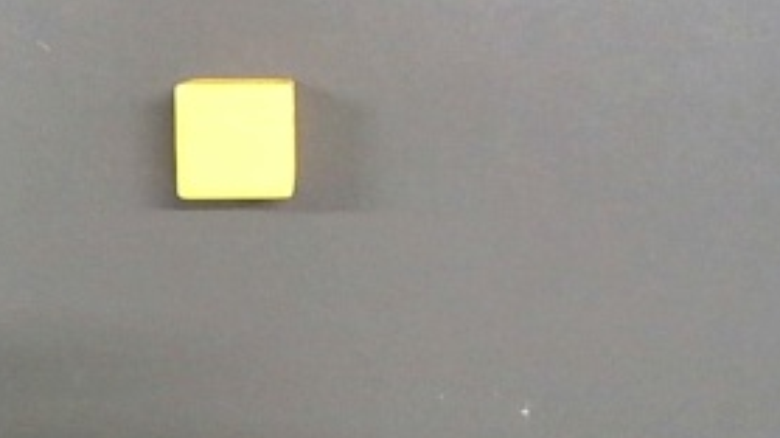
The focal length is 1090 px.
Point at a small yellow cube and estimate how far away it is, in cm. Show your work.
Pixel: (234, 122)
Opposite edges: (175, 138), (293, 138)
Apparent size = 293 − 175 = 118 px
True size ≈ 5.0 cm
Depth = focal length × true size ÷ apparent size = 1090 × 5.0 ÷ 118 = 46.2 cm
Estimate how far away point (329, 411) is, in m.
0.530
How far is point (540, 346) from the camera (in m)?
0.530
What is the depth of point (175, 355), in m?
0.525
